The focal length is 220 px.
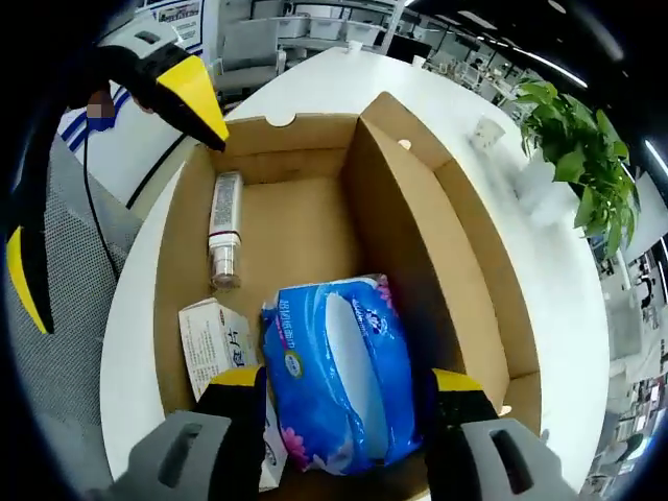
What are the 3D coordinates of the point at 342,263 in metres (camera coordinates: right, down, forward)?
(-0.002, -0.004, 0.206)

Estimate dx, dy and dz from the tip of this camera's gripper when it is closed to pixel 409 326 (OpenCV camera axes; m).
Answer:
(0.033, -0.016, 0.016)

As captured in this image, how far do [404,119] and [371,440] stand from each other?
282 mm

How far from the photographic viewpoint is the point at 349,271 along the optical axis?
0.20 m

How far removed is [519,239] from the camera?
0.30 meters

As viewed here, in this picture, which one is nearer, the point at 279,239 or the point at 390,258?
the point at 390,258

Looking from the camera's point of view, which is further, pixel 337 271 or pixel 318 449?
pixel 337 271

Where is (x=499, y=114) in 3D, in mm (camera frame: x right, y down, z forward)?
(895, -896, 806)

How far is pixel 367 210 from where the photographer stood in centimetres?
19.4

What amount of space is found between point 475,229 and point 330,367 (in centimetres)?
23.2

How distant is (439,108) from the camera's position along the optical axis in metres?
0.48

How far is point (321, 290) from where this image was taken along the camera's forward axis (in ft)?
0.43

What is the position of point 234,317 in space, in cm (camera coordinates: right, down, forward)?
(-7.3, 3.3, 13.0)

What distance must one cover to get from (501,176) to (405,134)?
1.096ft

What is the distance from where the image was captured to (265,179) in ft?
0.72

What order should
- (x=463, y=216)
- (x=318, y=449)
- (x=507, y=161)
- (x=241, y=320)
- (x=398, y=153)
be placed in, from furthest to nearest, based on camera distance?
1. (x=507, y=161)
2. (x=463, y=216)
3. (x=398, y=153)
4. (x=241, y=320)
5. (x=318, y=449)

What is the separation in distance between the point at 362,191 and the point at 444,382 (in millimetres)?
171

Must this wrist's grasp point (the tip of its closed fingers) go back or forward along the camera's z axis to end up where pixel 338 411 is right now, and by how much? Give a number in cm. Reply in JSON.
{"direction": "back", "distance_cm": 2.7}

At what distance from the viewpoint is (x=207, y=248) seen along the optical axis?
165 mm

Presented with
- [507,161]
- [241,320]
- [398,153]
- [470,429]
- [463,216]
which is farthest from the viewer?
[507,161]

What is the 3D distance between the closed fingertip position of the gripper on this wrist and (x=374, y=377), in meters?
0.02

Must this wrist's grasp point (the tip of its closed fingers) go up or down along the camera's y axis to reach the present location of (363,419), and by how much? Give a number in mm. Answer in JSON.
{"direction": "down", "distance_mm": 27}

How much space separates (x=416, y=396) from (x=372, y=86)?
26.36 inches

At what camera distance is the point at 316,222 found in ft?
0.72

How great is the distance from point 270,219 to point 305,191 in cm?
5.3

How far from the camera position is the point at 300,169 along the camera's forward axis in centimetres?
22.3

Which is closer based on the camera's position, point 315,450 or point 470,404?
point 470,404
